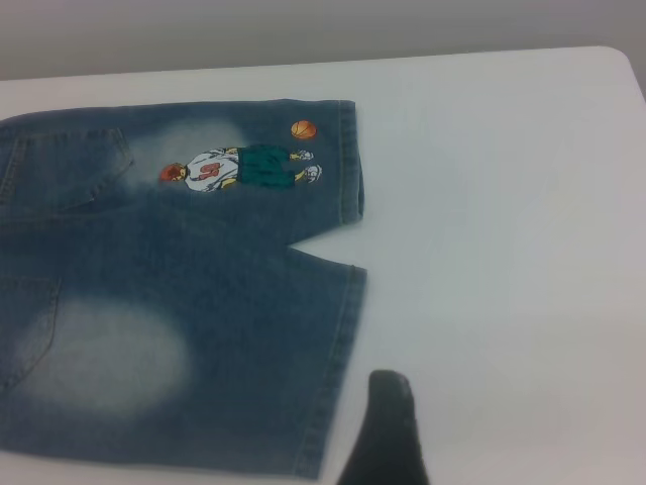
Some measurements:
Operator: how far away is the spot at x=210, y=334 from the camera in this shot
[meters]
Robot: 0.516 meters
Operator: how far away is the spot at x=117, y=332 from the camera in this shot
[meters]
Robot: 0.523 meters
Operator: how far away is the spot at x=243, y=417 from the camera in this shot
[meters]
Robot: 0.468 meters
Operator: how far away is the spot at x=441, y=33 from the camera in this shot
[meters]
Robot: 0.790 meters
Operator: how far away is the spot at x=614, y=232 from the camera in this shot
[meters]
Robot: 0.555 meters
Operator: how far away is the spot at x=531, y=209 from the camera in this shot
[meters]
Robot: 0.581 meters
